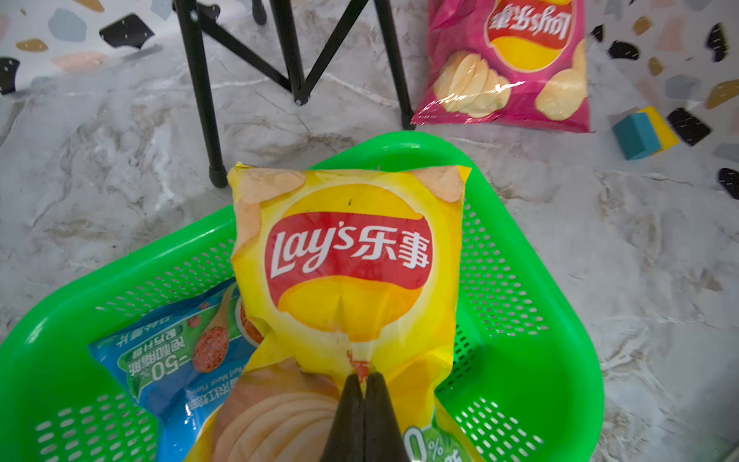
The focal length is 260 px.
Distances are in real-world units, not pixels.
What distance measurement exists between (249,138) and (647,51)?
61.0 centimetres

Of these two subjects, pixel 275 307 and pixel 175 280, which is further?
pixel 175 280

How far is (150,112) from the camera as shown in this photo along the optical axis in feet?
1.039

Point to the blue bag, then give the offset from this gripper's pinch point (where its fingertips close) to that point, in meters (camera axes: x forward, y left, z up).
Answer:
[160, 368], offset (0.079, 0.139, -0.033)

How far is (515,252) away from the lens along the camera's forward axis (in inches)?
8.00

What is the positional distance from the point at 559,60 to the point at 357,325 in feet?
1.159

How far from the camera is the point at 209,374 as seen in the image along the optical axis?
0.576ft

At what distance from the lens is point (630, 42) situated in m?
0.416

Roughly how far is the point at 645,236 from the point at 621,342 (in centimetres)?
13.2

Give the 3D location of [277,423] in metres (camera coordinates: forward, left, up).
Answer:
(0.090, 0.031, -0.060)

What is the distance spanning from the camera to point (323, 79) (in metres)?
0.346

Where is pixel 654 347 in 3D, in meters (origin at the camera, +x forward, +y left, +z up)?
(0.288, -0.323, -0.115)

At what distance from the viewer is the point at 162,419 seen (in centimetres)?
16.4

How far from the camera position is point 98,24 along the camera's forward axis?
322 mm

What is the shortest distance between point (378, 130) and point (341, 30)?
118mm

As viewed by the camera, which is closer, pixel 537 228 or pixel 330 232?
pixel 330 232

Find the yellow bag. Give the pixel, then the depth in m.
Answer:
[347, 256], 0.106 m

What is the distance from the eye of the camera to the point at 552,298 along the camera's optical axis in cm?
19.5

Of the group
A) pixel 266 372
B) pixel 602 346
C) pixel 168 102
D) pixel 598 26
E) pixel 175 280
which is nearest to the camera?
pixel 266 372
